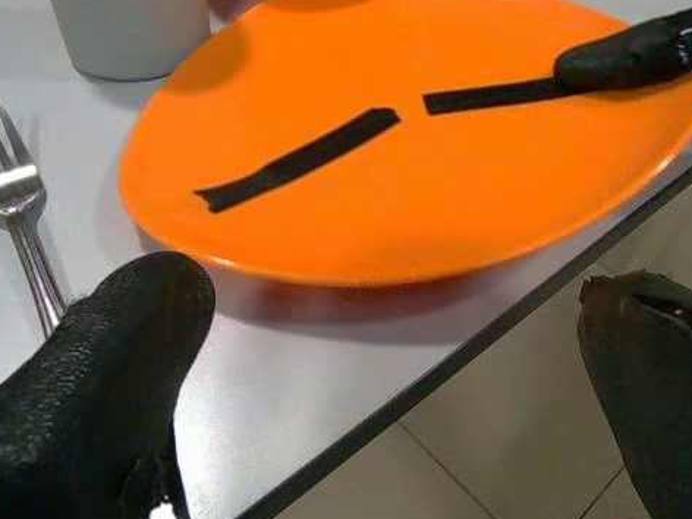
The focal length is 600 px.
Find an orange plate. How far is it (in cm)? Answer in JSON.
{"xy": [453, 192], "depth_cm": 23.8}
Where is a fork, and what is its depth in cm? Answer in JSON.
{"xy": [8, 191], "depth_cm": 24.8}
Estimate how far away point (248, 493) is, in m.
0.168
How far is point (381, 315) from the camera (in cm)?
21.0
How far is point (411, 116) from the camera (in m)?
0.279
